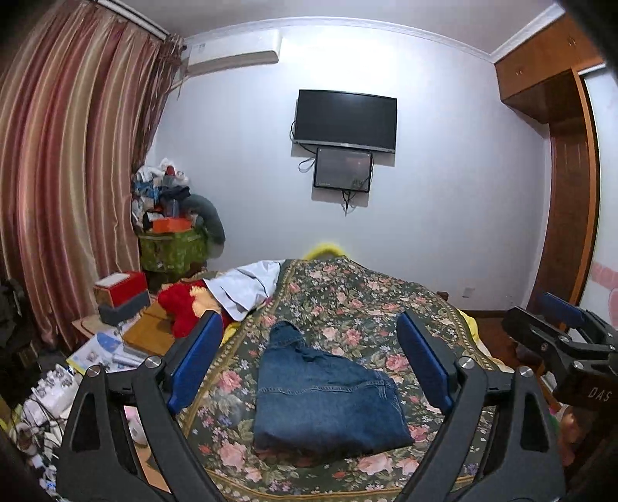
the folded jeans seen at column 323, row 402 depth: 34.4 cm
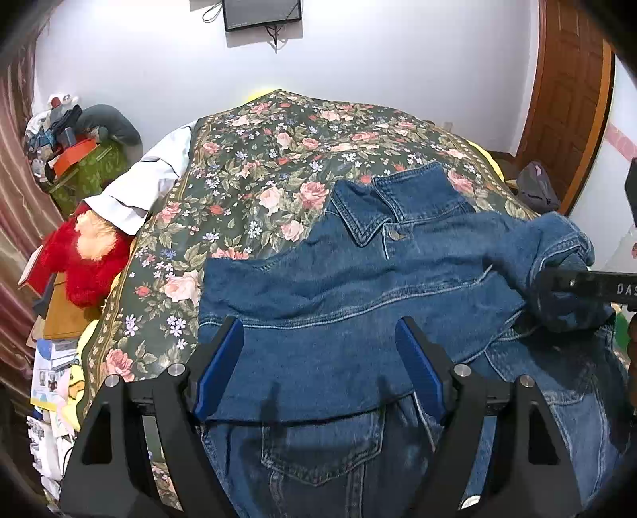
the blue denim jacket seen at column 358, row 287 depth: 26.9 cm
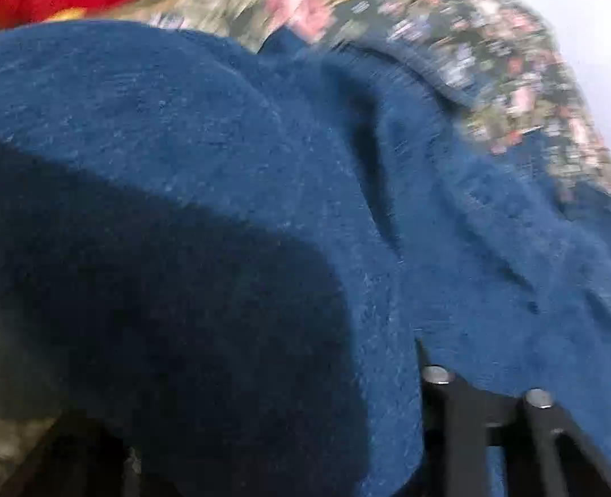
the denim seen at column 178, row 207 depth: 5.3 cm
